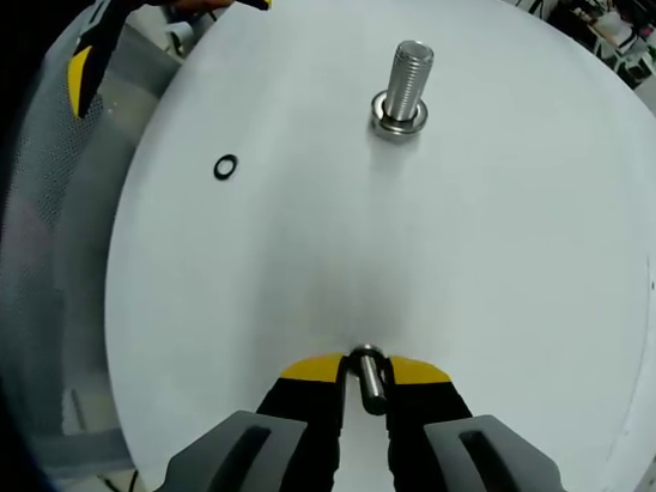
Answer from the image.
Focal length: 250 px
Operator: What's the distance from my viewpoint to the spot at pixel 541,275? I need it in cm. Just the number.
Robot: 12.7
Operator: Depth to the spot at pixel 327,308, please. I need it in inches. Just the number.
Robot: 5.4
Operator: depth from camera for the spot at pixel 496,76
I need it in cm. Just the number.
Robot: 15.8
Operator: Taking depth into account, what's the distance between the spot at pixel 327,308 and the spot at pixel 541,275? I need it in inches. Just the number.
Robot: 5.7
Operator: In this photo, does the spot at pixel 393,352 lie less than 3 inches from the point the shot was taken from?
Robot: No
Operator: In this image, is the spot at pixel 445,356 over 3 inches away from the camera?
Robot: Yes
